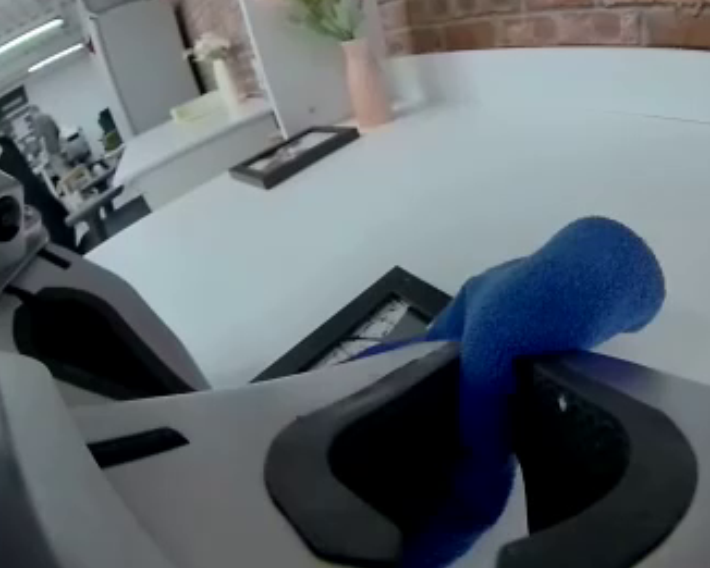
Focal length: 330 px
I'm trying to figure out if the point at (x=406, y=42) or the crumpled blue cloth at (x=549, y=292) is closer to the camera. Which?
the crumpled blue cloth at (x=549, y=292)
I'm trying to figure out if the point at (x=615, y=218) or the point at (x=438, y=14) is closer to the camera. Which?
the point at (x=615, y=218)
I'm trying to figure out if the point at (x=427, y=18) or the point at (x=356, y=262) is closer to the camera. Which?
the point at (x=356, y=262)
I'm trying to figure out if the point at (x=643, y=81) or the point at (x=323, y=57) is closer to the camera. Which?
the point at (x=643, y=81)
